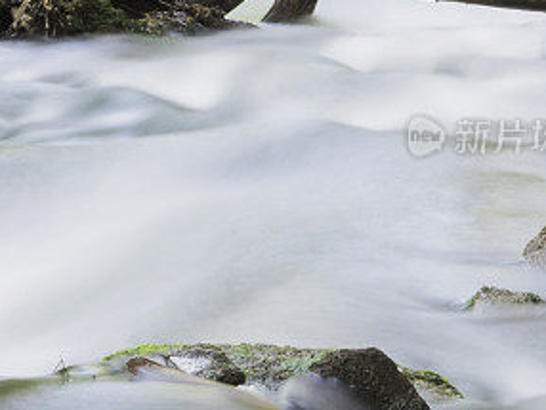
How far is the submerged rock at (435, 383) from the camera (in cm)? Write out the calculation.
Edges: (400, 368), (461, 398)
True size ≈ 23.6 cm
Apparent size = sqrt((461 - 400)^2 + (398 - 368)^2) = 68 px
Focal length ≈ 1330 px
Depth = focal length * true size / apparent size = 1330 * 23.6 / 68 = 461.6 cm
